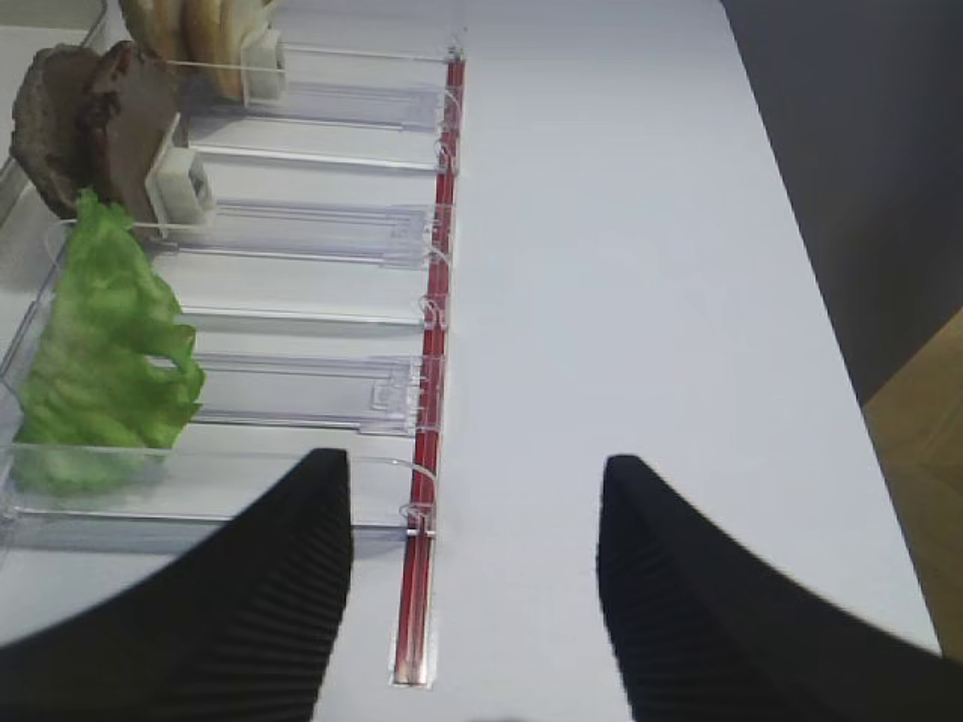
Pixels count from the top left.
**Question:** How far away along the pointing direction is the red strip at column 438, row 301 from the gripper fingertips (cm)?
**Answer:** roughly 24.8 centimetres

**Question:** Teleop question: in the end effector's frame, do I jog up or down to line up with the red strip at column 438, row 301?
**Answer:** down

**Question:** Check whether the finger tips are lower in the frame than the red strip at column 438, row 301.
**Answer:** yes

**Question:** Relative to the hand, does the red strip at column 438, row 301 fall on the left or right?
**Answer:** left

